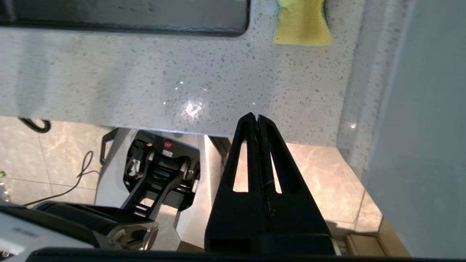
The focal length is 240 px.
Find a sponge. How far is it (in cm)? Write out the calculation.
Position in the image: (301, 23)
Opposite edges: (277, 23), (326, 23)
Size in the image = 326 - 277 = 49 px
Real size ~ 4.2 cm
Distance = focal length * real size / size in the image = 240 * 4.2 / 49 = 20.6 cm
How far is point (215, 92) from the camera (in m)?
0.25
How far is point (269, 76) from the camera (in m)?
0.23
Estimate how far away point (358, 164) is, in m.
0.20
